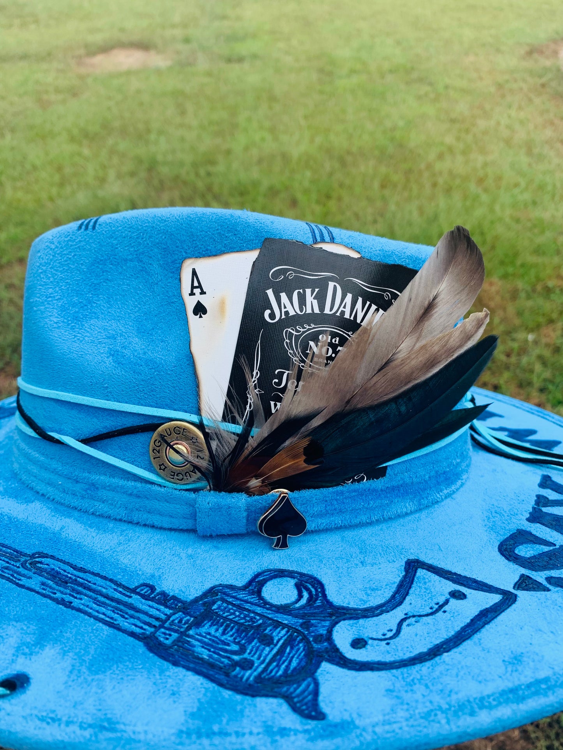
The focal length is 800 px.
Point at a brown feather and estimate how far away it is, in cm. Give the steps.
Pixel: (376, 359)
Opposite edges: (232, 487), (482, 265)
Size in the image = sqrt((482 - 232)**2 + (487 - 265)**2) = 334 px
Real size ~ 12.1 cm
Distance from the camera = focal length * real size / size in the image = 800 * 12.1 / 334 = 29.0 cm
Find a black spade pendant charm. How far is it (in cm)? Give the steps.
Pixel: (281, 521)
Opposite edges: (278, 549), (285, 490)
Size in the image = sqrt((285 - 278)**2 + (549 - 490)**2) = 59 px
Real size ~ 2.2 cm
Distance from the camera = focal length * real size / size in the image = 800 * 2.2 / 59 = 29.8 cm
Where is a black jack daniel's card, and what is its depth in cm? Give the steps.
Pixel: (303, 313)
Opposite edges: (224, 411), (366, 259)
Size in the image = sqrt((366 - 224)**2 + (411 - 259)**2) = 208 px
Real size ~ 7.6 cm
Distance from the camera = focal length * real size / size in the image = 800 * 7.6 / 208 = 29.2 cm
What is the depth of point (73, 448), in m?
0.310
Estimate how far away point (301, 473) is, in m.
0.293
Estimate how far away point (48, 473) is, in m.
0.319
